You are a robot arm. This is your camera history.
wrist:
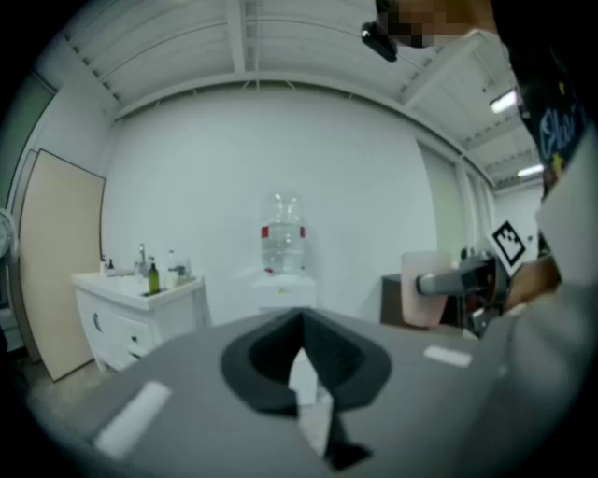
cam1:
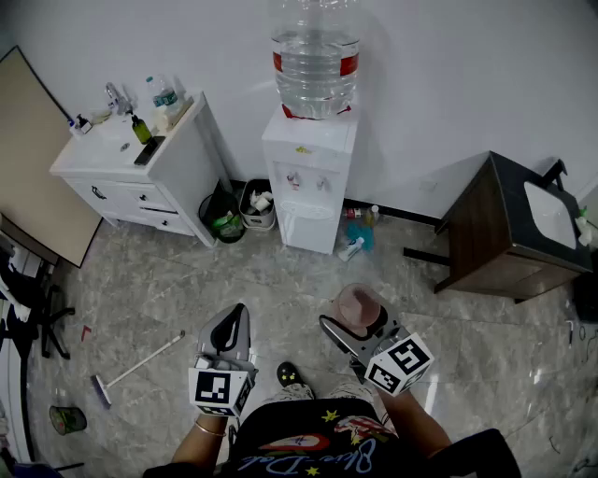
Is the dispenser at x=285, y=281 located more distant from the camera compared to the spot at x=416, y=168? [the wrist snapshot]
No
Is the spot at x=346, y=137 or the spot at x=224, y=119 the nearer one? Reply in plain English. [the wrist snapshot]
Between the spot at x=346, y=137 and the spot at x=224, y=119, the one that comes first in depth is the spot at x=224, y=119.
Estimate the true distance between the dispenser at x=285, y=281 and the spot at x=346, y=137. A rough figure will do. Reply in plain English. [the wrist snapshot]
In the real scene, the dispenser at x=285, y=281 and the spot at x=346, y=137 are separated by 130 cm, point to point.
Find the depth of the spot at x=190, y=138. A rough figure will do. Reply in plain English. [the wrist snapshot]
The spot at x=190, y=138 is at a depth of 81 cm.
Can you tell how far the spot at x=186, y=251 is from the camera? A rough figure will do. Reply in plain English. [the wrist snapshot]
The distance from the camera to the spot at x=186, y=251 is 79 cm.
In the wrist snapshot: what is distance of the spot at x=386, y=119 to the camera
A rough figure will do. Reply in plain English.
Seen from the camera, the spot at x=386, y=119 lies at a depth of 125 cm.
